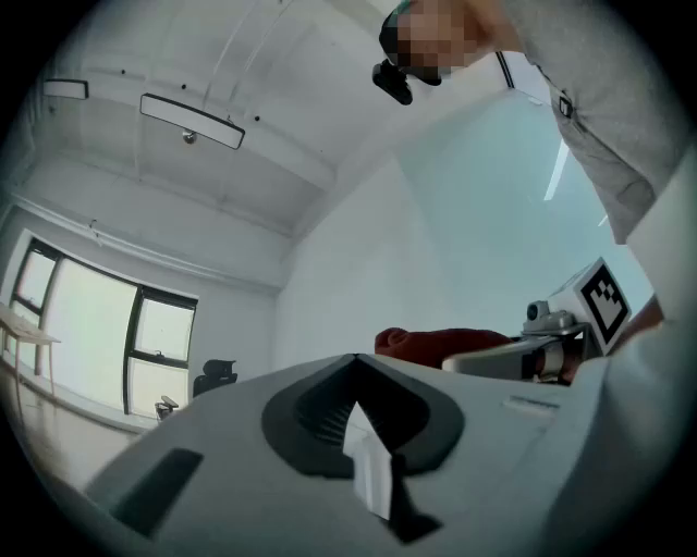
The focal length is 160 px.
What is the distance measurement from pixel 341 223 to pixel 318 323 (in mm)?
893

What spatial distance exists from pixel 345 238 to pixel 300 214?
1.762 meters

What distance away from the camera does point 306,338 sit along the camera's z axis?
1.377m

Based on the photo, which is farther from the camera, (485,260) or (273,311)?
(273,311)

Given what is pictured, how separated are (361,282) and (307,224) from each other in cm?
158.5

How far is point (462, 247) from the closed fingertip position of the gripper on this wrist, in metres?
0.683

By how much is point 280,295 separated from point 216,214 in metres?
1.608

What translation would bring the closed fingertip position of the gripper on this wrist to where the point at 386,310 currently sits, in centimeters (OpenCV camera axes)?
(17.7, 12.0, 70.5)

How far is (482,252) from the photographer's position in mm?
523

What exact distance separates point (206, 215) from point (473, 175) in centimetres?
302.0

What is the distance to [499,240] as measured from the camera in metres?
0.479

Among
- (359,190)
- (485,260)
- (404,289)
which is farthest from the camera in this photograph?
(359,190)

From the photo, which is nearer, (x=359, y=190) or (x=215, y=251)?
(x=359, y=190)

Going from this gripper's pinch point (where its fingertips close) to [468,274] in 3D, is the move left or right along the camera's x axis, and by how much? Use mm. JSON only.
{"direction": "right", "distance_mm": 449}

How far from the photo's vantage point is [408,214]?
85.2 centimetres

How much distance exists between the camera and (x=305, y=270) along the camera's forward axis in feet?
5.821

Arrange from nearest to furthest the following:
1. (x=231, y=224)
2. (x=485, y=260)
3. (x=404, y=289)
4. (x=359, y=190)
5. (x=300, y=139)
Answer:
(x=485, y=260) → (x=404, y=289) → (x=359, y=190) → (x=300, y=139) → (x=231, y=224)

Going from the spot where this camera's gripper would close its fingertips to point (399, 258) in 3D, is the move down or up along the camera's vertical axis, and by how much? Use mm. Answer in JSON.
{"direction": "up", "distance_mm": 149}

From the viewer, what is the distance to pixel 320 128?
1.493 meters

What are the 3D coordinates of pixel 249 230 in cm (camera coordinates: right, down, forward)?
(-159.6, -74.7, 234.7)

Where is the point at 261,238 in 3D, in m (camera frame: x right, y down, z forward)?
(-1.426, -0.616, 2.453)

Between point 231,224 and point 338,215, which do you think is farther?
point 231,224

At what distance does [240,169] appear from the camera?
1.767 m

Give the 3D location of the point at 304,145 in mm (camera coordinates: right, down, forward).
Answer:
(-555, -1616, 1662)

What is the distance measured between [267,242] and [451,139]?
2.663 m

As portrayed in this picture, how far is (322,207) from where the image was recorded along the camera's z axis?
1.981 meters

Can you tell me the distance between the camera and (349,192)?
60.63 inches
